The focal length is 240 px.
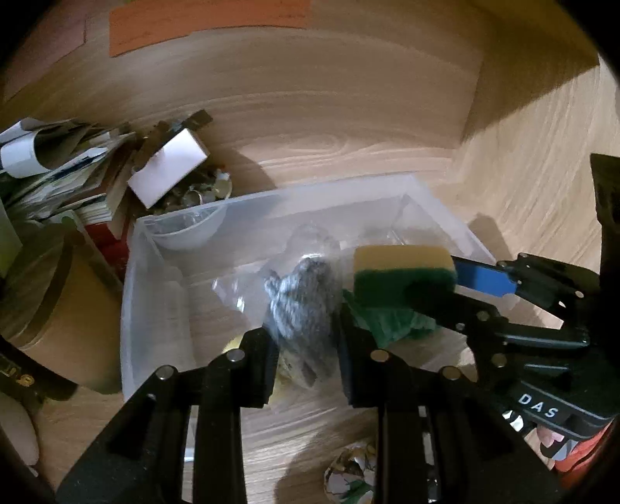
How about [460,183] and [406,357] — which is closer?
[406,357]

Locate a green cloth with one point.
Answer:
(395, 323)

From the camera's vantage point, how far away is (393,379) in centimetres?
6.3

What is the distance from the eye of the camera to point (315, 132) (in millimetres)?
272

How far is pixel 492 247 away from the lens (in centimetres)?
26.7

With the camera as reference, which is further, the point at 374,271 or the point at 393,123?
the point at 393,123

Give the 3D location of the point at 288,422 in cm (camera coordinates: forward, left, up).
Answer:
(13.4, 1.4, -11.8)

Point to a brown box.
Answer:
[58,310]

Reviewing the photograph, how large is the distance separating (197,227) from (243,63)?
0.173 metres

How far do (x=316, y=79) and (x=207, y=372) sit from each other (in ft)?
0.929

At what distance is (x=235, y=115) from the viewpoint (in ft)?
0.726

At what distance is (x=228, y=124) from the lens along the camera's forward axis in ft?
0.738

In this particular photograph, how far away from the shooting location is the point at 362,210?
0.229m

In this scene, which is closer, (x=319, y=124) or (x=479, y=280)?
(x=479, y=280)

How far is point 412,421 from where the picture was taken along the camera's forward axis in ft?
0.152

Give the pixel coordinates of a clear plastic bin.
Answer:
[163, 240]

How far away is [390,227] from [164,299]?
0.241 metres

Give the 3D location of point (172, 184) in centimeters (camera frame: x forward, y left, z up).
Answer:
(17.5, 11.7, 5.7)

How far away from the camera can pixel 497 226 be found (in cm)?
30.4

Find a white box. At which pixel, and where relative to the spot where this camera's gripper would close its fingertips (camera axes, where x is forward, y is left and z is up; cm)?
(170, 166), offset (3.6, 11.6, 10.5)

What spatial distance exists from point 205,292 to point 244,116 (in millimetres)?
188
